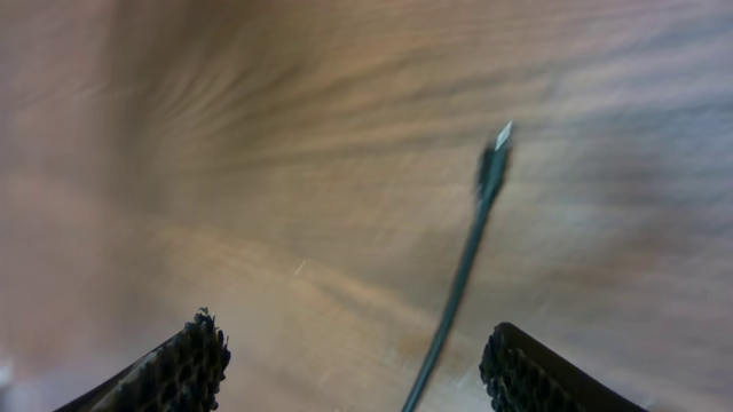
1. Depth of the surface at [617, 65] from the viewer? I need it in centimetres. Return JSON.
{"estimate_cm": 13.4}
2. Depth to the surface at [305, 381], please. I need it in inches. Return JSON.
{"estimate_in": 8.9}
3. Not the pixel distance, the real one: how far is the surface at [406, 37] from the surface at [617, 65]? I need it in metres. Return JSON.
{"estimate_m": 0.092}
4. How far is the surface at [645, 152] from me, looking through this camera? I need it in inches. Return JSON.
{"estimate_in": 5.1}
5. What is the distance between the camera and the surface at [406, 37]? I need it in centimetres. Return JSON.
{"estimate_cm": 18.2}
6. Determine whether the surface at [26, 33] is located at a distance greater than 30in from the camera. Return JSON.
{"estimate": false}
